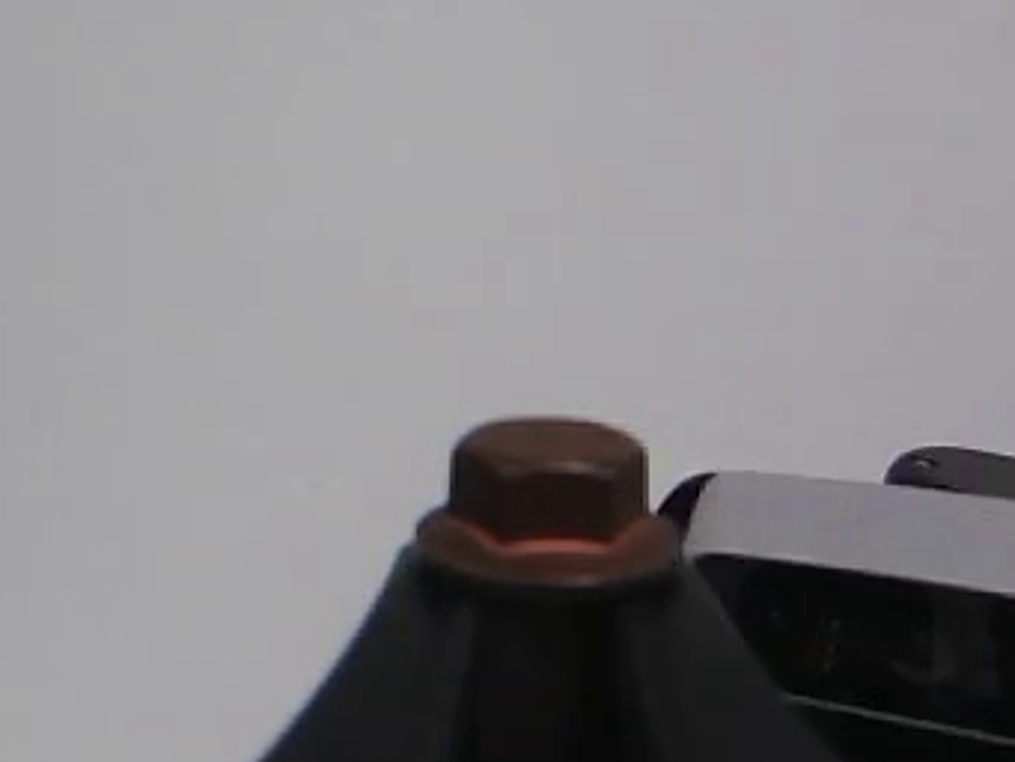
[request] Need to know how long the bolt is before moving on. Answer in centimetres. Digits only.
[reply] 1.5
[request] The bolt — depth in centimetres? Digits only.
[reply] 10.8
